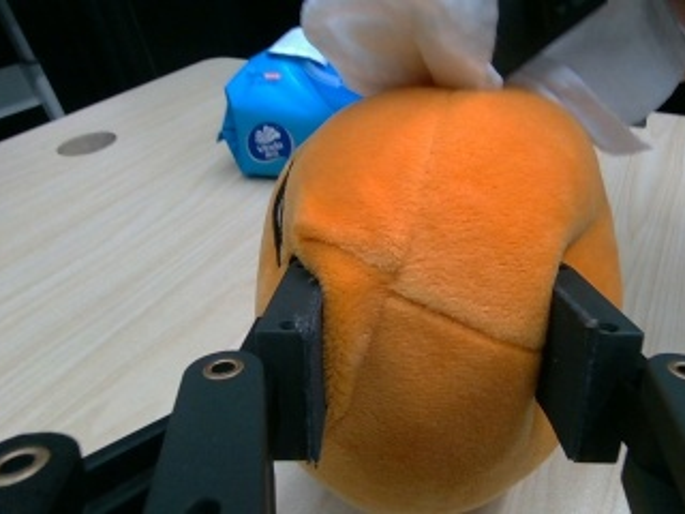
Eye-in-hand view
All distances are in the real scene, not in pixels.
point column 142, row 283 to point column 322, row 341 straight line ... 22.1 cm
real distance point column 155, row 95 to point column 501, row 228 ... 53.6 cm
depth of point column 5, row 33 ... 165.1 cm
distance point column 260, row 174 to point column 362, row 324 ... 28.8 cm
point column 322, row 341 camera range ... 8.2 cm
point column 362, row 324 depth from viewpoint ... 8.0 cm
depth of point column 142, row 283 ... 27.5 cm
